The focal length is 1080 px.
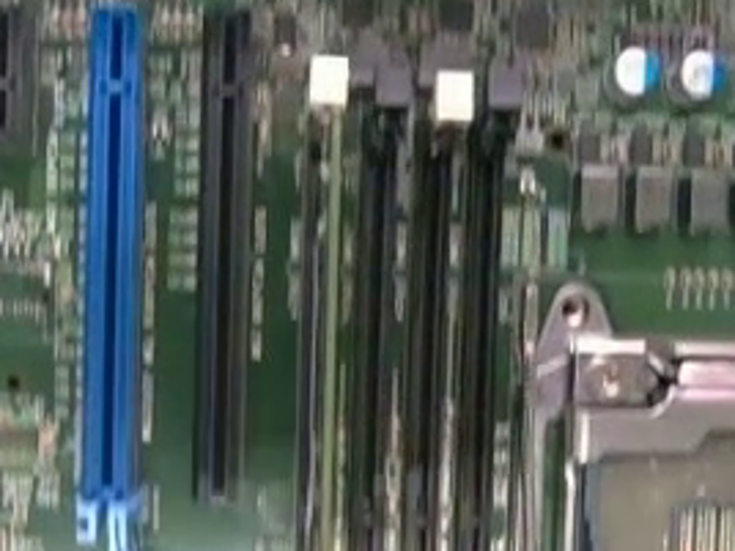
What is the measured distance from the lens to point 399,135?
19.5 cm

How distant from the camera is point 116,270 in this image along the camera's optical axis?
201mm

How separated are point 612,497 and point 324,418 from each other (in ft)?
0.189

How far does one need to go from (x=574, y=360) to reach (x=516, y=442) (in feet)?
0.064

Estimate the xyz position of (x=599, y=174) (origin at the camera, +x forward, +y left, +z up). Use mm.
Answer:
(207, -44, 19)

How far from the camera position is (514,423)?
21.1 cm

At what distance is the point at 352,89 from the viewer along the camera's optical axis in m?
0.203

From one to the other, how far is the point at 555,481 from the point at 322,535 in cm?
4.6

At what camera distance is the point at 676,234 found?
0.700ft

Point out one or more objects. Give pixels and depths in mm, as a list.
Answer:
- socket (717,549): 213 mm

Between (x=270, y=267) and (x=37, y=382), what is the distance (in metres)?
0.050

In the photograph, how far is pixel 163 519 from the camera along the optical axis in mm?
206

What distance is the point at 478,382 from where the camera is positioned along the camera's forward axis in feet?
0.688

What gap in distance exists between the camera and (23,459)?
204mm

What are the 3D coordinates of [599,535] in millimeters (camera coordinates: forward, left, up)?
(210, -45, -50)
